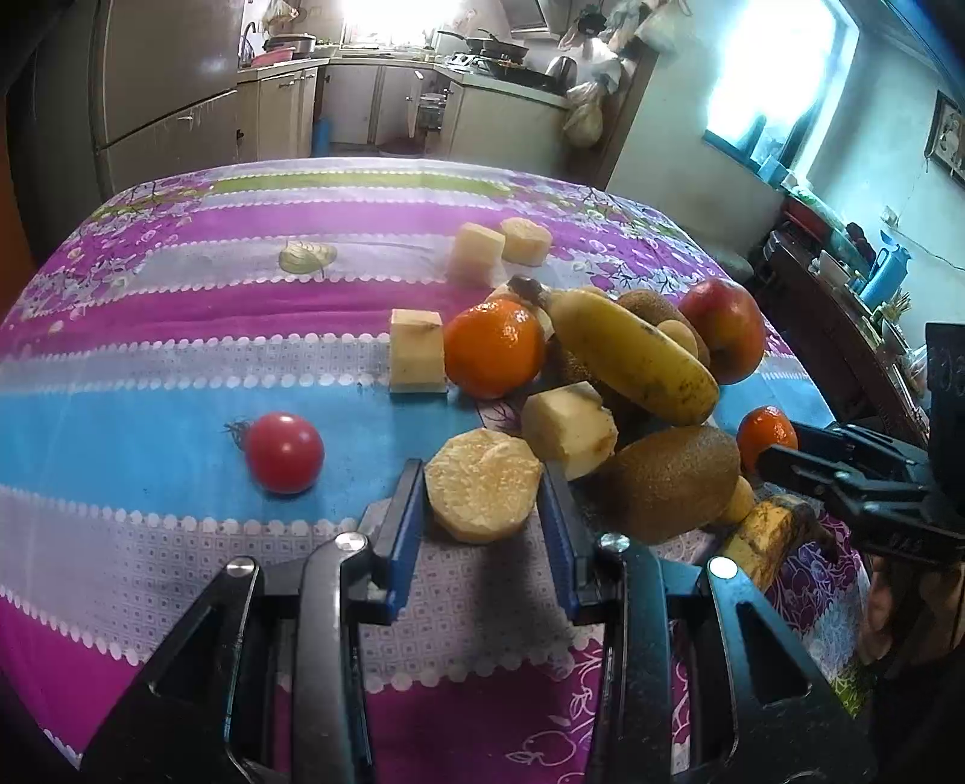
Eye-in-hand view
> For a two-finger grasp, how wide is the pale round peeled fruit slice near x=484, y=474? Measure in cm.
3.6 centimeters.
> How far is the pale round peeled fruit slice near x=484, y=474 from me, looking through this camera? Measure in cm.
11.2 centimeters.
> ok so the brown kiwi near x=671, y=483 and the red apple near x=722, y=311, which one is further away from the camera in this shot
The red apple.
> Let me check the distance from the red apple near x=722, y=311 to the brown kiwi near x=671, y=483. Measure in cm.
12.8 centimeters.
